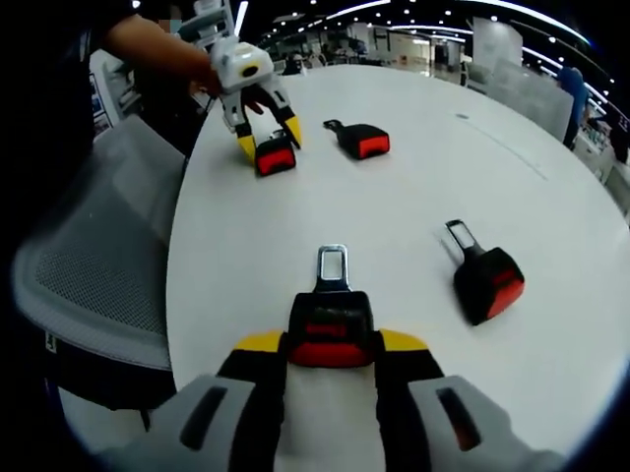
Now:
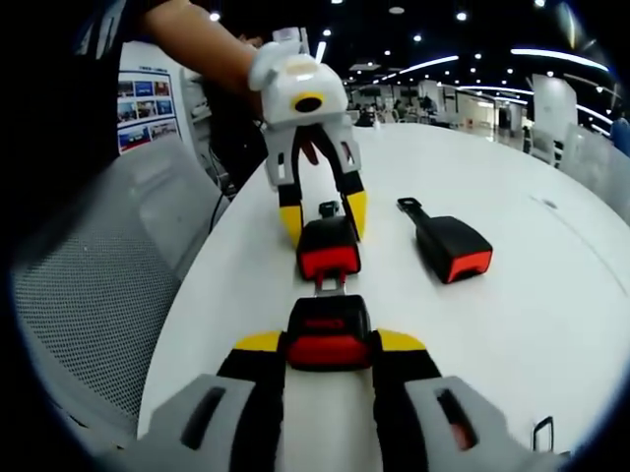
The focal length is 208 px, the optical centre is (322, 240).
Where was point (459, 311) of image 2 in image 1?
[372, 172]
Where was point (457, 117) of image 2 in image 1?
[389, 55]
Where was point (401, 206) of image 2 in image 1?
[326, 126]
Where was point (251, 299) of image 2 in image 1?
[233, 199]
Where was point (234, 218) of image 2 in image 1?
[198, 164]
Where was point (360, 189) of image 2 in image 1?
[293, 115]
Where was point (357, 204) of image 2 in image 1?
[293, 124]
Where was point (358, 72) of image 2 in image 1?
[282, 23]
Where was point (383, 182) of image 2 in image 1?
[311, 113]
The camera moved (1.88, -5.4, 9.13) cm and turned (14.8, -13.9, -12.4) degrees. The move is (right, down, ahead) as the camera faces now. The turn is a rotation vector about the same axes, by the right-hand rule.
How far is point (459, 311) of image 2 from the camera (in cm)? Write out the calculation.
Match in image 1: (372, 172)
Lens distortion: too large to triangulate
Depth by eye ≈ 12.3 cm
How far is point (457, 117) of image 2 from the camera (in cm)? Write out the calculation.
Match in image 1: (389, 55)
Lens distortion: too large to triangulate
Depth by eye ≈ 418.0 cm
